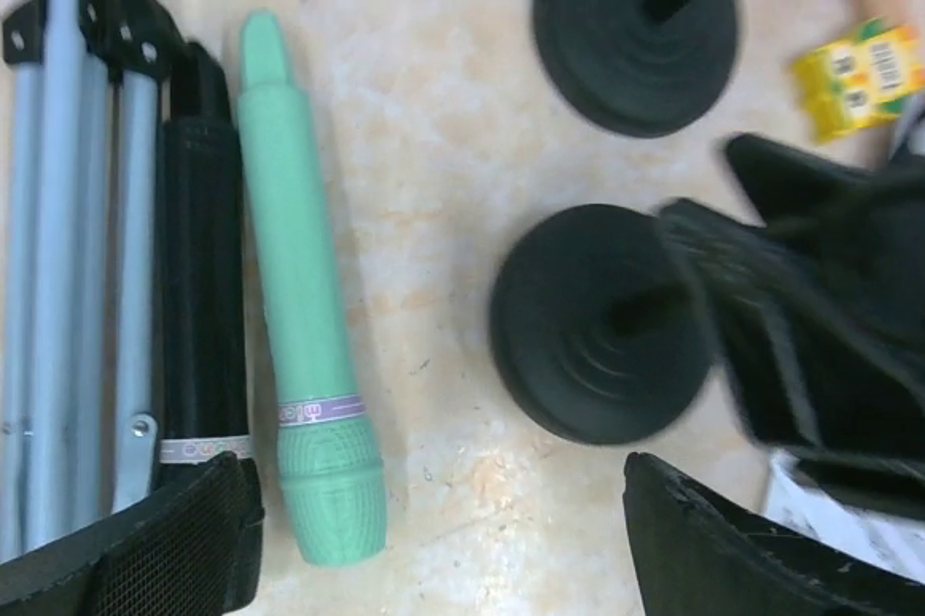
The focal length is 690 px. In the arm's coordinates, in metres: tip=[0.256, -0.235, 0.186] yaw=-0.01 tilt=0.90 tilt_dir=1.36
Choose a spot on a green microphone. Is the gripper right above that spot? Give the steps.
Green microphone: at (327, 438)
Going straight down, the gripper lands at: (350, 431)
Offset right in the image ≈ -0.010 m
Offset up in the image ≈ -0.003 m
Image right, in the arm's axes = (cos(yaw), sin(yaw)) = (cos(-0.01), sin(-0.01)) = (1.000, -0.010)
Image up, in the arm's axes = (-sin(yaw), cos(yaw)) = (0.010, 1.000)
Move = offset right * image right + offset up * image up = -0.010 * (1.000, -0.010) + (-0.003) * (0.010, 1.000) = (-0.010, -0.003) m
Target = tip + move = (0.256, -0.235) + (-0.010, -0.003) = (0.246, -0.238) m
Length of the move = sqrt((-0.010)^2 + (-0.003)^2) = 0.010 m
Lined up (within 0.02 m)? 0.010 < 0.02, so yes
